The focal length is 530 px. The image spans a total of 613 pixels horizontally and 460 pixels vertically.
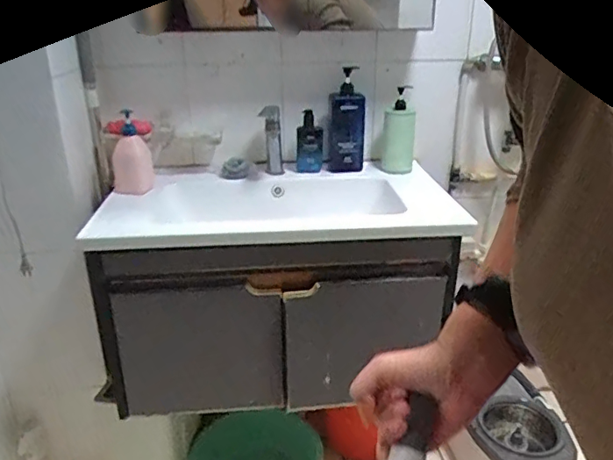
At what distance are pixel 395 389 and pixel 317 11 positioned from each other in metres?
2.131

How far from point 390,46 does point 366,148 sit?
0.304 m

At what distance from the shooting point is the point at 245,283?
1149mm

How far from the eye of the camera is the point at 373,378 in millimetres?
479

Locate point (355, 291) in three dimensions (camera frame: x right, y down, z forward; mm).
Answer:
(107, 133, 1146)

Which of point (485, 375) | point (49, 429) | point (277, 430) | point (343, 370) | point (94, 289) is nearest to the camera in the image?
point (485, 375)

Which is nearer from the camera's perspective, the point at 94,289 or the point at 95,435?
the point at 94,289

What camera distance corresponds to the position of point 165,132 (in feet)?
4.767

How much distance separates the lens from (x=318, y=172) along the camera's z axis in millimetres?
1447

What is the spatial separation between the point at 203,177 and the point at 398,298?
607 mm

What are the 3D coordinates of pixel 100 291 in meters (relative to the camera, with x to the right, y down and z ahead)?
(-0.411, 0.121, 1.046)

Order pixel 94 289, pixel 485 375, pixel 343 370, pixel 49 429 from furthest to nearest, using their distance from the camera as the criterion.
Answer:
1. pixel 49 429
2. pixel 343 370
3. pixel 94 289
4. pixel 485 375

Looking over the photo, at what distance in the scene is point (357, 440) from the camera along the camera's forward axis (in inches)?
60.65

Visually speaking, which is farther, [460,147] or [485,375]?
[460,147]

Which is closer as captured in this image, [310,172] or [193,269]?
[193,269]

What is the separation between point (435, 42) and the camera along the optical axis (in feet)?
4.807

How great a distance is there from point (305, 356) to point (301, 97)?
2.444 ft

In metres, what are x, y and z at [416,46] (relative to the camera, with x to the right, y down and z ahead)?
(0.302, -0.504, 1.448)

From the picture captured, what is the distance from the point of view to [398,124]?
1.405 meters

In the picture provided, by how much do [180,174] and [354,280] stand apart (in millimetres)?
586

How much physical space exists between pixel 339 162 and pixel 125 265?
2.150 feet

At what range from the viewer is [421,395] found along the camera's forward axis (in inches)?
18.14

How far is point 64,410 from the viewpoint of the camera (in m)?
1.476
